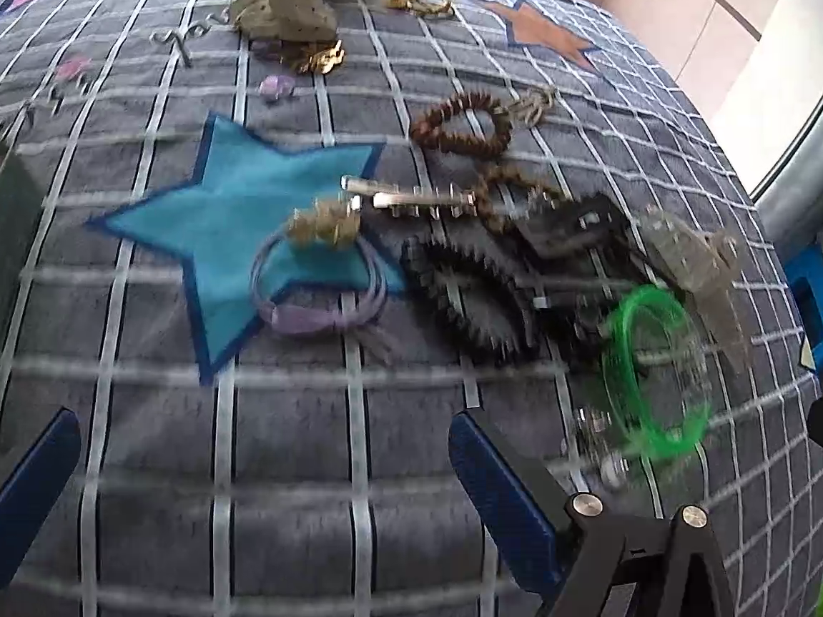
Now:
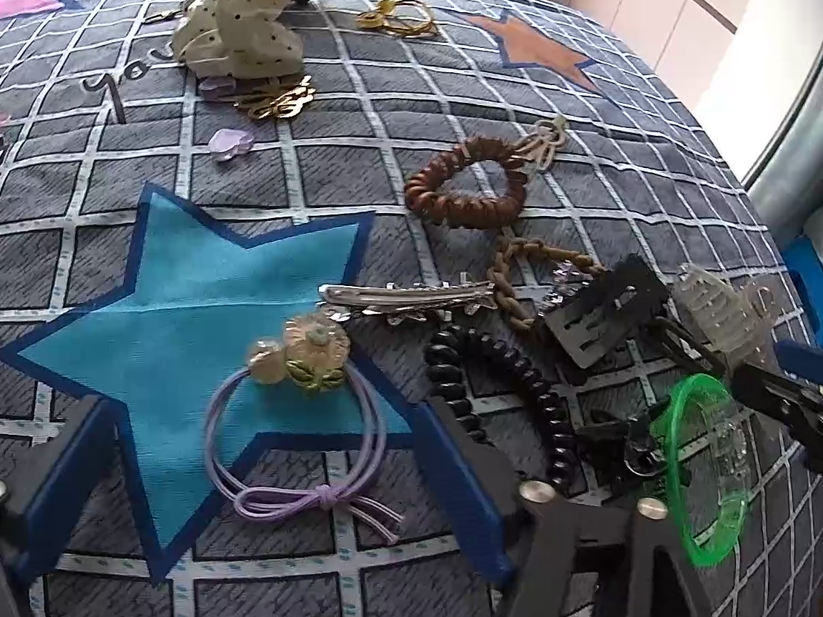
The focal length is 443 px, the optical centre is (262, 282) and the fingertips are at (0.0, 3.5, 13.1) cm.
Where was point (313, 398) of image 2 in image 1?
[333, 256]
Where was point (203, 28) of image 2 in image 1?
out of view
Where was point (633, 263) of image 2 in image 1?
[599, 198]
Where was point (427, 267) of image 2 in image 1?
[423, 180]
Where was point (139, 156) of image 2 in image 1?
[203, 94]
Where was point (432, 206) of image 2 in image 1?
[429, 137]
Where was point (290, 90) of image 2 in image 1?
[325, 51]
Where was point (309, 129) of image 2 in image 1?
[339, 81]
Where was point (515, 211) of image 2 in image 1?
[498, 149]
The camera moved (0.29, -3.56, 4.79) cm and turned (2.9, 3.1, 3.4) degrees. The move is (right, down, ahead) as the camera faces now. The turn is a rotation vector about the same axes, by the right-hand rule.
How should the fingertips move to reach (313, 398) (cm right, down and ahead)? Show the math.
Same point in image 1: (333, 256)
Lens distortion: small
Corrected for the turn = (333, 256) rotated by (-2.9, -3.1, -3.4) degrees = (308, 275)
Parallax in y = 275 − 398 = -123 px
Pixels from centre = 275 − 282 = -7 px
Depth = (focal length × move down − pixels from centre × move ahead) ÷ parallax = (443 × (-3.56) − (-7) × 4.79) ÷ (-123) = (-1577.08 − (-33.53)) ÷ (-123) = -1543.55 ÷ (-123) = 12.5 cm
Right of the camera = (x − centre x) × depth ÷ focal length = (313 − 262) × 12.5 ÷ 443 = 1.4 cm
Down from the camera = (y − centre y) × depth ÷ focal length = (398 − 282) × 12.5 ÷ 443 = 3.3 cm
From the fingertips = (right, down, depth) − fingertips = (1.4, 3.3, 12.5) − (0.0, 3.5, 13.1) = (1.4, -0.2, -0.6) cm
Between the fingers? yes
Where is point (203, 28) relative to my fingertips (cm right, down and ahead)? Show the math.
Same point in image 1: out of view, so can't triangulate
Depth ≈ 19.7 cm
Right of the camera ≈ -3.0 cm
Down from the camera ≈ -12.9 cm
From the fingertips = (right, down, depth) − fingertips = (-3.0, -12.9, 19.7) − (0.0, 3.5, 13.1) = (-3.0, -16.4, 6.6) cm
Between the fingers? no
